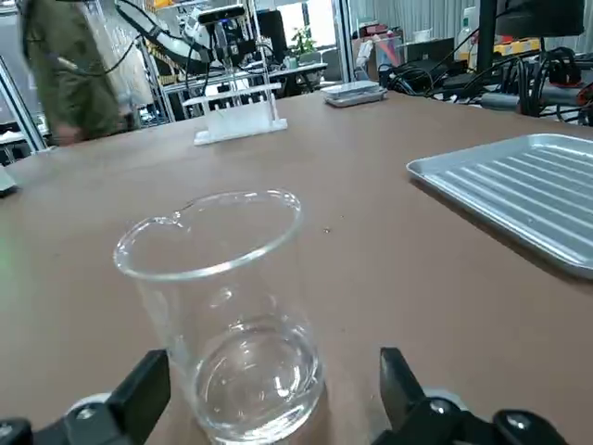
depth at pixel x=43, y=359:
9.6in
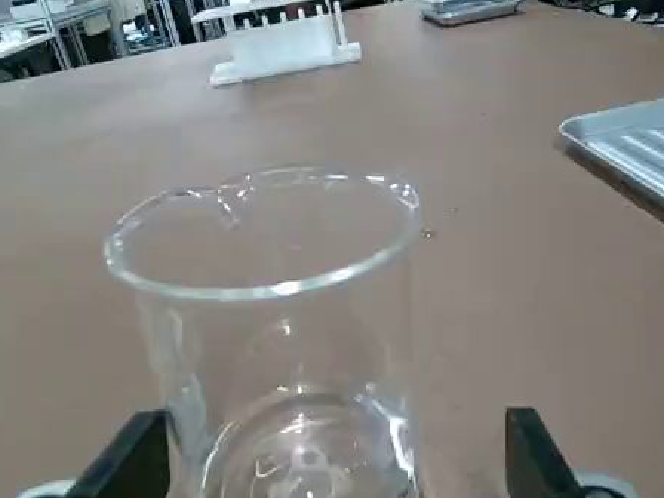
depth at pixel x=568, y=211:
12.6in
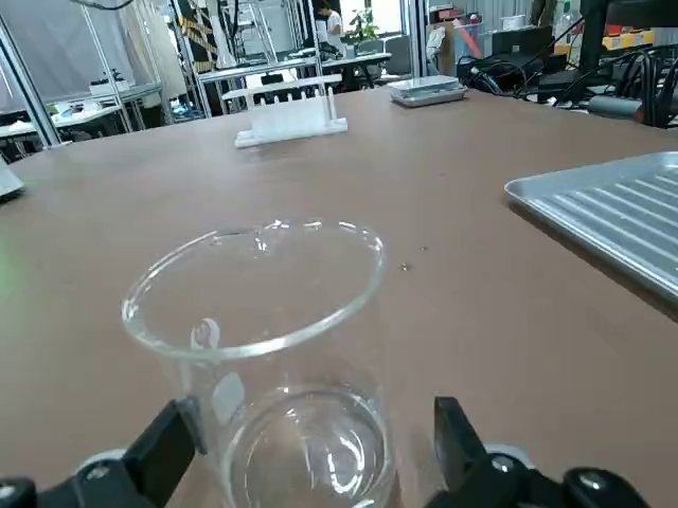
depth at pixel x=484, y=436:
6.8in
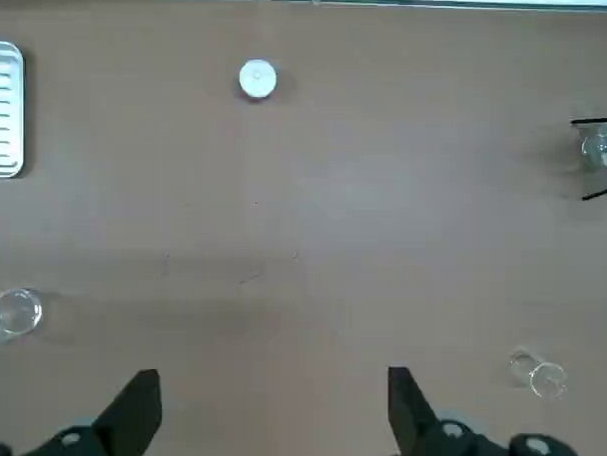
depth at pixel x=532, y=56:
23.0in
